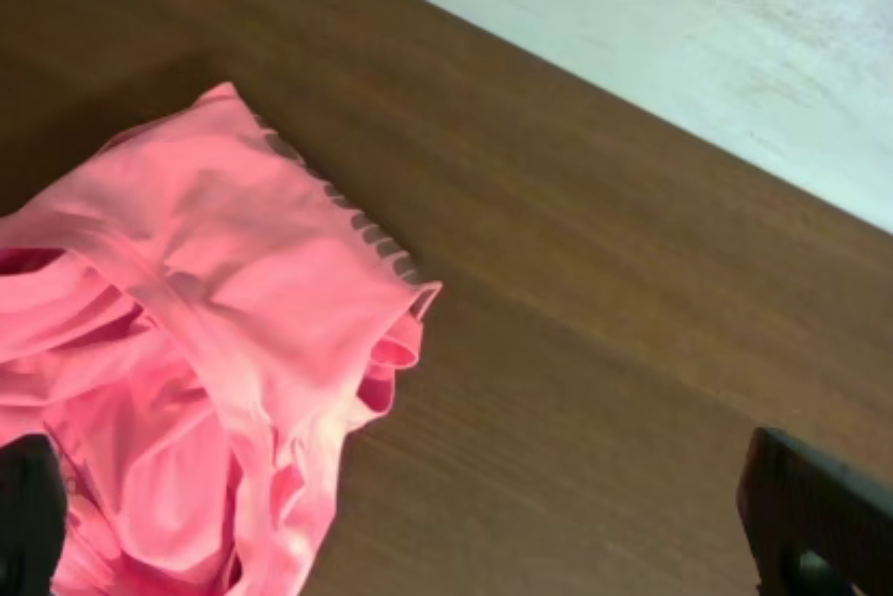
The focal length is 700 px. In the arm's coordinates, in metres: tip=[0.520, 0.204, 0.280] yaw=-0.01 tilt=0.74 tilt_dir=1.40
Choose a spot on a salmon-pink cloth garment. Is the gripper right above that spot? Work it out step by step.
Salmon-pink cloth garment: at (171, 396)
Spot straight below the gripper: (326, 433)
Error right in the picture ≈ -0.072 m
Error up in the picture ≈ 0.016 m
Picture right, in the arm's axes = (cos(yaw), sin(yaw)) = (cos(-0.01), sin(-0.01)) = (1.000, -0.010)
Picture up, in the arm's axes = (-sin(yaw), cos(yaw)) = (0.010, 1.000)
Move = error right × picture right + error up × picture up = -0.072 × (1.000, -0.010) + 0.016 × (0.010, 1.000) = (-0.072, 0.017) m
New position = tip + move = (0.520, 0.204) + (-0.072, 0.017) = (0.448, 0.221) m
Distance to move = √((-0.072)² + 0.017²) = 0.074 m
Lined up (within 0.02 m)? 0.074 ≥ 0.02, so no
